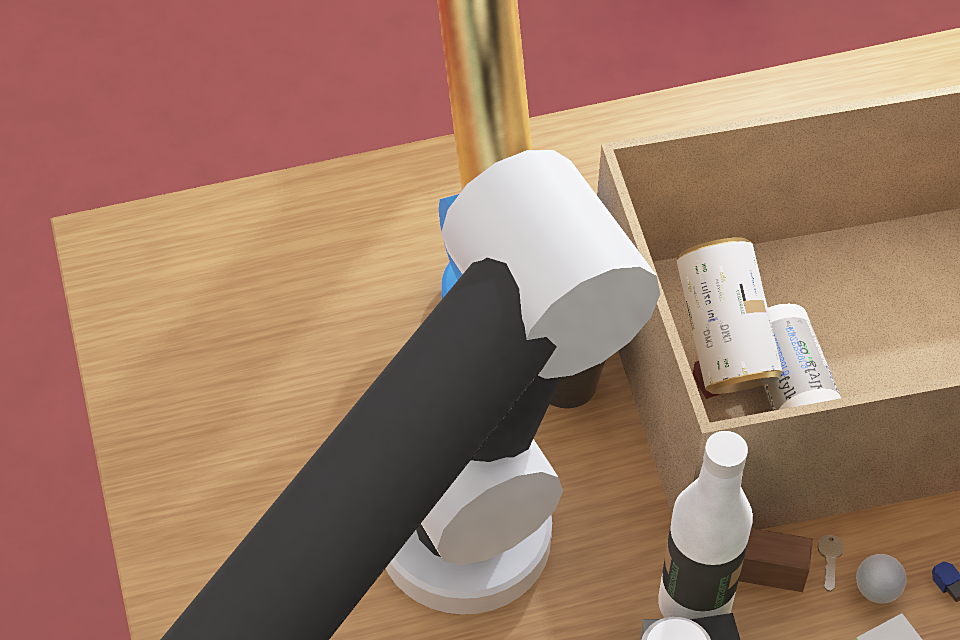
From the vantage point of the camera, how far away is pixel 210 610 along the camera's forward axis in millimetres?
1156

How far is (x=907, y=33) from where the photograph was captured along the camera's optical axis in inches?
114.58

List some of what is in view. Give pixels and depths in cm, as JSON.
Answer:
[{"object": "ball", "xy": [881, 578], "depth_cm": 148.2}, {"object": "key", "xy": [830, 557], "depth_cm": 153.3}]

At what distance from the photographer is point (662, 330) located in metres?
1.476

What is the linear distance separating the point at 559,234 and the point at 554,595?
39.0 cm

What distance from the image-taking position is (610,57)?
9.437 ft

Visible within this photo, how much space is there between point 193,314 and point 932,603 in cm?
69.2

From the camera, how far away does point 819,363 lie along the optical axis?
62.33 inches

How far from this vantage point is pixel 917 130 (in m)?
1.647

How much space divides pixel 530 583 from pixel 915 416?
0.335 metres

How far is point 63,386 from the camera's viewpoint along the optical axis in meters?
2.505

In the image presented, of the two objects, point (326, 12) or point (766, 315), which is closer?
point (766, 315)

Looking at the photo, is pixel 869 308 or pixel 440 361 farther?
pixel 869 308

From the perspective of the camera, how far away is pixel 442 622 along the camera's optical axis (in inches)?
59.01

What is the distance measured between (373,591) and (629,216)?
37.3 centimetres

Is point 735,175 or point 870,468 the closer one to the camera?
point 870,468

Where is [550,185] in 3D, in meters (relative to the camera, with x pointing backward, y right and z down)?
(-1.271, 0.048, -0.092)

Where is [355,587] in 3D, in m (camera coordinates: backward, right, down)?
(-1.184, -0.079, 0.171)
